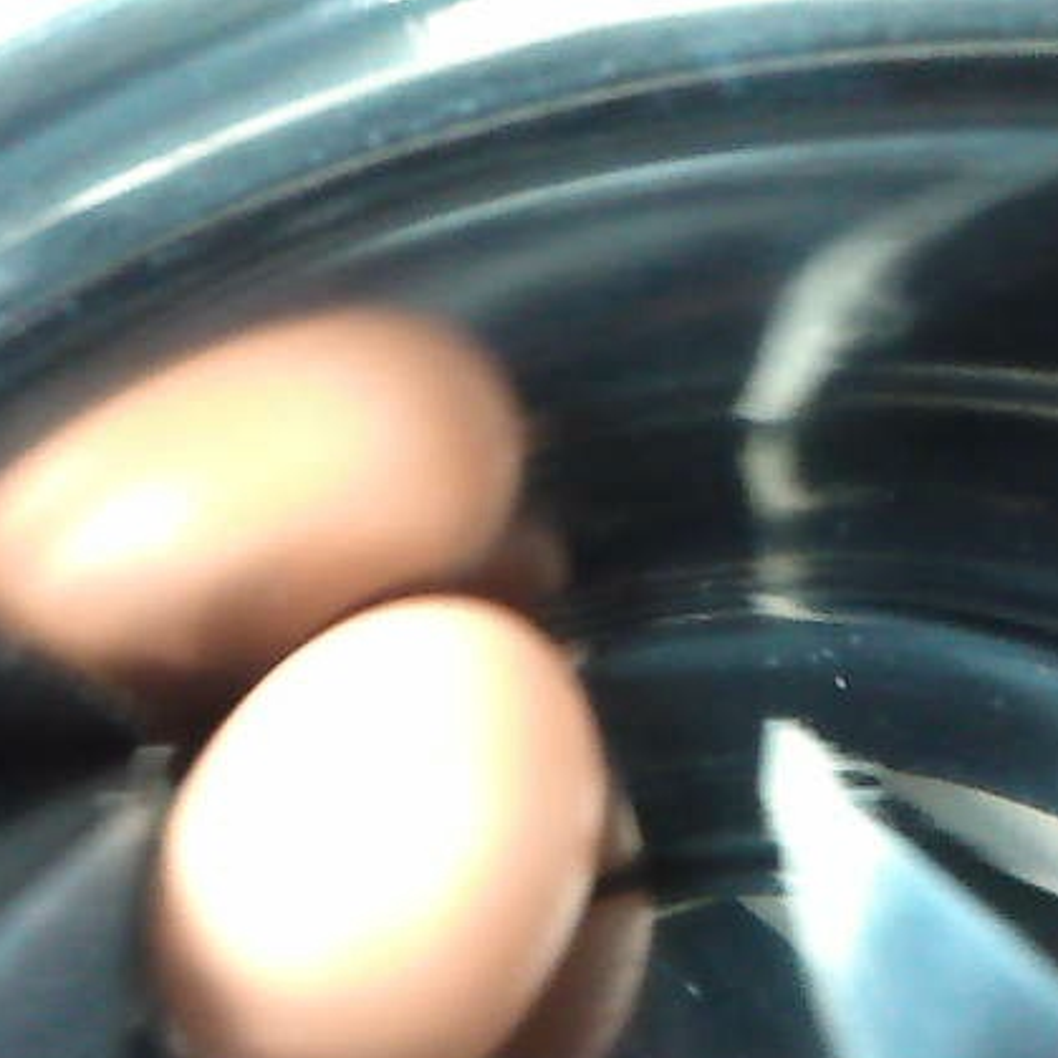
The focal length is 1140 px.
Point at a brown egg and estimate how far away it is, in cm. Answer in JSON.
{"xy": [382, 842], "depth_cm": 9.3}
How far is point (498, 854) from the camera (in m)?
0.096
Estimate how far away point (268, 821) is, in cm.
9.6
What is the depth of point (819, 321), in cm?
11.5
